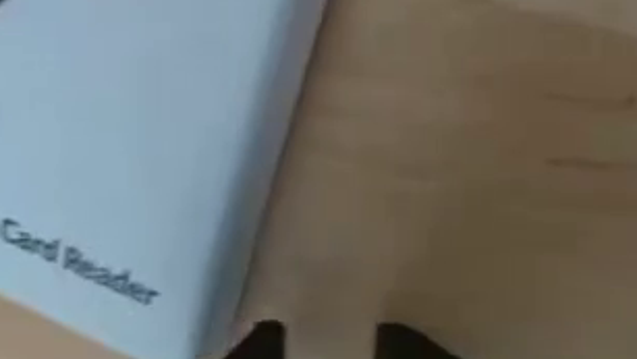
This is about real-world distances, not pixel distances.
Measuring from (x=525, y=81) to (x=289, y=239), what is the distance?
4.3 centimetres

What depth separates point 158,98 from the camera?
0.318 ft

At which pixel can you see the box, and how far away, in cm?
[75,106], 10.0 cm

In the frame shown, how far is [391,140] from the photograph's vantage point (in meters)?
0.10

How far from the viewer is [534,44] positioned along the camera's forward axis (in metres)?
0.10

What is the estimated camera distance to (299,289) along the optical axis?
11.2 cm

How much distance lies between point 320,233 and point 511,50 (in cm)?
3.9

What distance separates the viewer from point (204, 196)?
9.8 cm

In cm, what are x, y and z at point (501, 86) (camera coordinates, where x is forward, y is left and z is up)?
(9.7, -2.5, 1.3)

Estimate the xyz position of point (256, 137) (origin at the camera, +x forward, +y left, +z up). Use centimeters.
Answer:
(9.7, 0.9, 0.6)

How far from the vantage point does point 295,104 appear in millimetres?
103

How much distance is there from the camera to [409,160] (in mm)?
103

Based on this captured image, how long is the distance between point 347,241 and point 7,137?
0.187 feet

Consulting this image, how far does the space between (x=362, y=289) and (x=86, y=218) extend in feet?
0.15

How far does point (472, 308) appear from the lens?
0.10m
